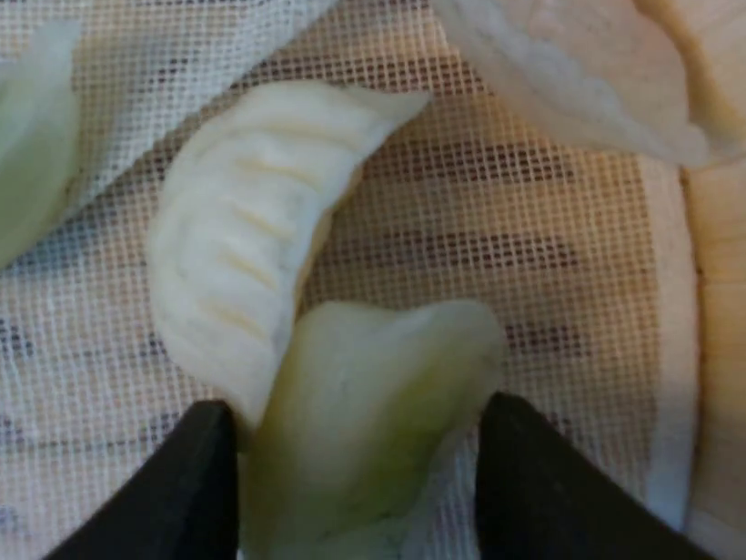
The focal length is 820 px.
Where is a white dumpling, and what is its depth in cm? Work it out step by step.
Position in the image: (246, 223)
Endpoints: (177, 364), (325, 83)
Apparent size = sqrt((325 - 177)^2 + (364 - 83)^2) = 318 px
True size ≈ 4.3 cm
Depth = focal length * true size / apparent size = 820 * 4.3 / 318 = 11.1 cm
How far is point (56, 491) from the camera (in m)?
0.12
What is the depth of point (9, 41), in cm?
12.5
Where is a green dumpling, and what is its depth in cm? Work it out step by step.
Position in the image: (364, 378)
Endpoints: (272, 390), (441, 467)
Apparent size = sqrt((441 - 272)^2 + (467 - 390)^2) = 186 px
True size ≈ 2.4 cm
Depth = focal length * true size / apparent size = 820 * 2.4 / 186 = 10.6 cm
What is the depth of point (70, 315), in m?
0.13
